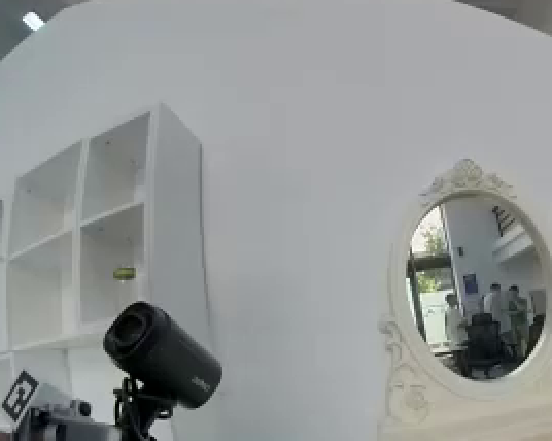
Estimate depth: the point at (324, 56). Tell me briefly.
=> Estimated at 120.3 cm.
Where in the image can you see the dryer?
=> (161, 353)
